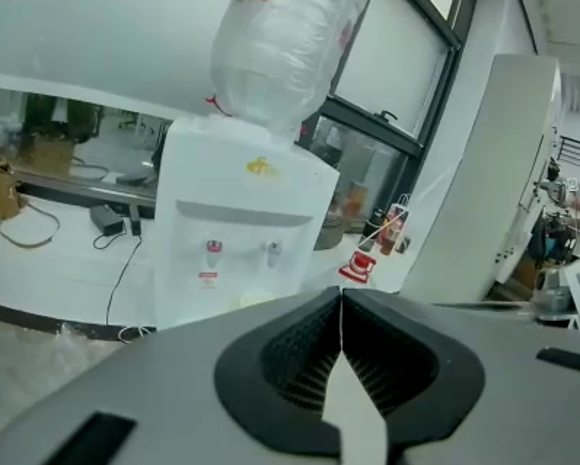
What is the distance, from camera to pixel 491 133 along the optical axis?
843 mm

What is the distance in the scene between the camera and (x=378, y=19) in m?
0.73

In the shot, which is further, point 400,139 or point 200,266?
point 400,139

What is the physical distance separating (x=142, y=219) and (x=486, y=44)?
2.20 m

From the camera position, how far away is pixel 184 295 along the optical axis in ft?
1.45

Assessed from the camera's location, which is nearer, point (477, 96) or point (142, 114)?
point (142, 114)

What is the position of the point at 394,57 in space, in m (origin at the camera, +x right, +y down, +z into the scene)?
(0.551, -0.967, 0.881)

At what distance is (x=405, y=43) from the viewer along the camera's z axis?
843mm

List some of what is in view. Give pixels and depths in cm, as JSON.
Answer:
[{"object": "dispenser", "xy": [244, 225], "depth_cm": 42.0}]

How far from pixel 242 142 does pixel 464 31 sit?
1.86 metres

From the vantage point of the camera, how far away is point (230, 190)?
33.8 centimetres

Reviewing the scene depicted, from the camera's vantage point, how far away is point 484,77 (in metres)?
0.81

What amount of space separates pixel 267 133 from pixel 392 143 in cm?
110.5

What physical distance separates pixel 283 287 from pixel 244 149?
1.071 feet

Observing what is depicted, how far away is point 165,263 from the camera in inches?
14.48

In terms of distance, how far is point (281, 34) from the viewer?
265 millimetres

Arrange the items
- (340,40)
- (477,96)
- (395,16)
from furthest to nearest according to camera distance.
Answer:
(477,96)
(395,16)
(340,40)

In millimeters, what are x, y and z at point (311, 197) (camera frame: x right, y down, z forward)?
(38, -64, 401)
